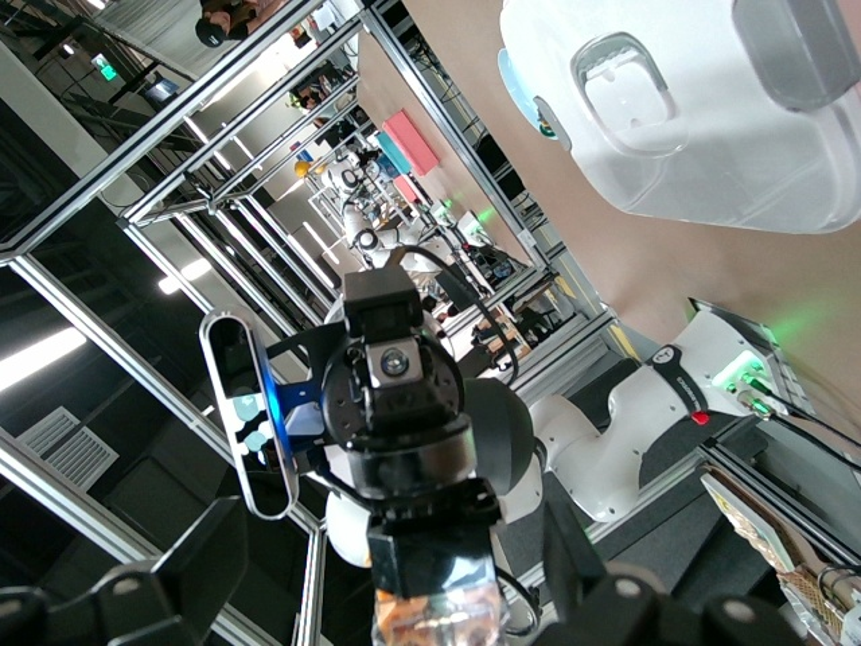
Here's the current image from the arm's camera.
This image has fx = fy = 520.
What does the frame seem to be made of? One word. Metal
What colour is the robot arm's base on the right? The robot arm's base is white.
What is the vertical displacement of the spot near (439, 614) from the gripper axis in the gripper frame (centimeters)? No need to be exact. down: 11cm
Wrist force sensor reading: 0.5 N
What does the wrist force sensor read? It reads 0.5 N.
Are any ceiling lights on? Yes, some ceiling lights are on.
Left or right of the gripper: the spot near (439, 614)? right
